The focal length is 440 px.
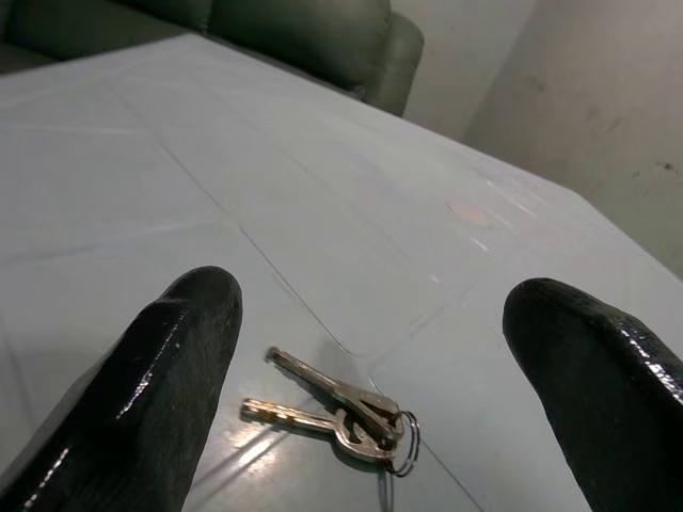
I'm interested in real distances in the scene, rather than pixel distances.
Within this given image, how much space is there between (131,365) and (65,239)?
5.90 inches

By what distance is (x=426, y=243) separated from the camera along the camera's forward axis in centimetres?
33.4

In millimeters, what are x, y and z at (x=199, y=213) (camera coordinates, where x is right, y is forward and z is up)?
(-84, 239, 22)

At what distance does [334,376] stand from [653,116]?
1.108 meters

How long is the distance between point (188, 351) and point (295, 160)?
0.319 m

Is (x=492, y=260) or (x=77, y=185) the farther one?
(x=492, y=260)

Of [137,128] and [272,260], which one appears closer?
[272,260]

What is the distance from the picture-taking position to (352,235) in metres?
0.295

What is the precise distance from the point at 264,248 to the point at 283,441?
0.385 feet

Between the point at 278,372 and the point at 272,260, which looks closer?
the point at 278,372

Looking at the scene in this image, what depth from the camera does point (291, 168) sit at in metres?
0.356

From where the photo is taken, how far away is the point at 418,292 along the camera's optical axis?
26.5cm

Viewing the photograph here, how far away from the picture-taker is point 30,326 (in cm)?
14.0

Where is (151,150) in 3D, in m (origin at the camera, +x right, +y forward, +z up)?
(-0.129, 0.279, 0.066)

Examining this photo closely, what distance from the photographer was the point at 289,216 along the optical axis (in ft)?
0.920

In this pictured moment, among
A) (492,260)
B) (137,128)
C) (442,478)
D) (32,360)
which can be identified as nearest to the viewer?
(32,360)

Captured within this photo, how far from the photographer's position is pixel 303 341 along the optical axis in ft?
0.613

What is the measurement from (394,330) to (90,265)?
142 mm

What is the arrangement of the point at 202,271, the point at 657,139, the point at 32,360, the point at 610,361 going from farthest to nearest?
1. the point at 657,139
2. the point at 32,360
3. the point at 202,271
4. the point at 610,361

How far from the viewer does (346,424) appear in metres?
0.157

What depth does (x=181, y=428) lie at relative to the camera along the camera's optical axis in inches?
2.73

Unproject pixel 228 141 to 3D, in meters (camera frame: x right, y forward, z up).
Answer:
(-0.098, 0.349, 0.091)

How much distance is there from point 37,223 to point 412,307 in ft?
0.614
